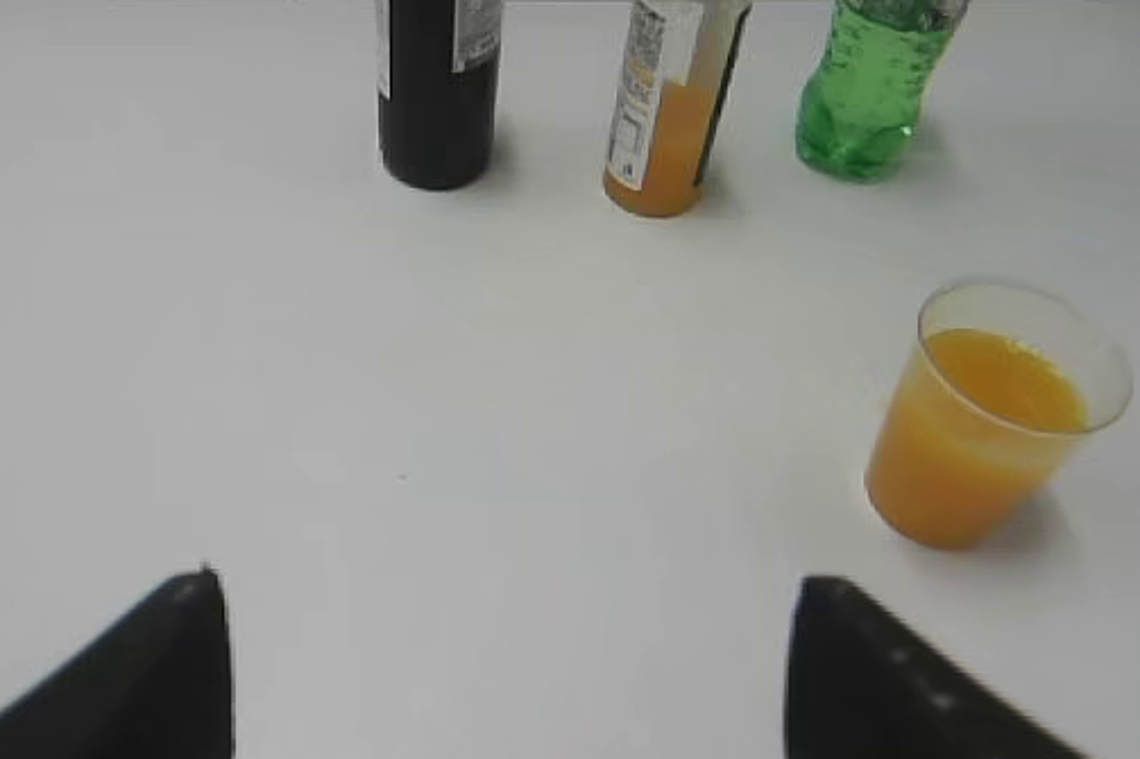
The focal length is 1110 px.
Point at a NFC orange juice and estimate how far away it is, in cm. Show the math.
Position in the image: (984, 418)
Opposite edges: (894, 524), (1033, 350)
Span in pixels = sqrt((1033 - 894)^2 + (524 - 350)^2) = 223 px
Physical span ≈ 8.4 cm
Depth = focal length * physical span / span in pixels = 1110 * 8.4 / 223 = 41.8 cm
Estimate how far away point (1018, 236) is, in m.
0.570
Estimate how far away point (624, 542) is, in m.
0.436
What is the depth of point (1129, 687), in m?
0.408
